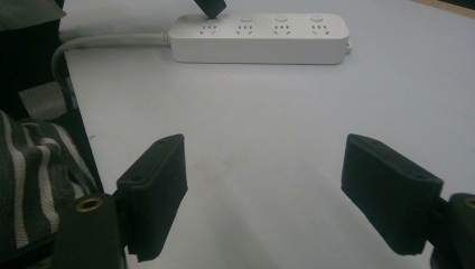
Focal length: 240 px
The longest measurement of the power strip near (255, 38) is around 19.2 centimeters.
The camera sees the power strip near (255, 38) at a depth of 26.0 centimeters.
